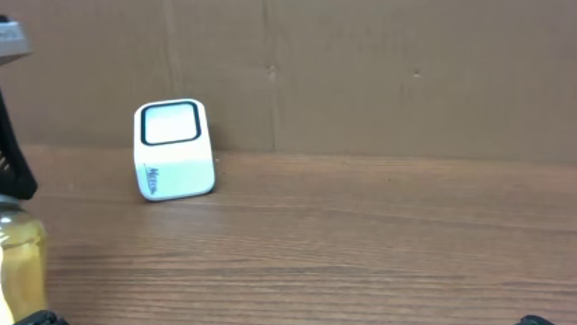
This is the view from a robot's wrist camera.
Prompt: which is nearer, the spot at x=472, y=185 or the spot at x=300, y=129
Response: spot at x=472, y=185

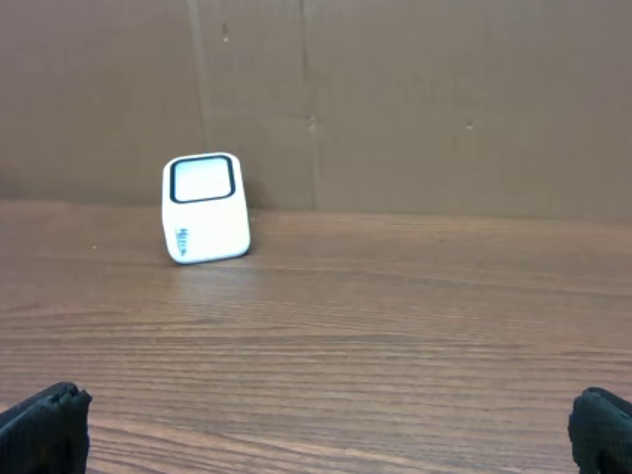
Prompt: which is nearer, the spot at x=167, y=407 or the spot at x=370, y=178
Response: spot at x=167, y=407

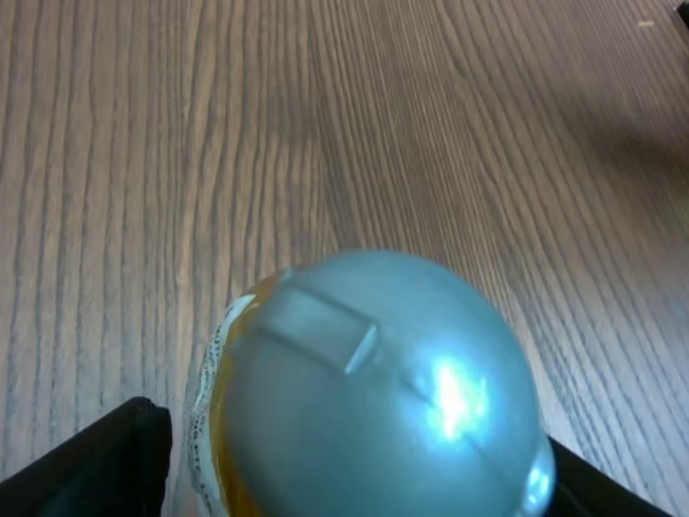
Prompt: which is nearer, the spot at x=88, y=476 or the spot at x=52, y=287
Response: spot at x=88, y=476

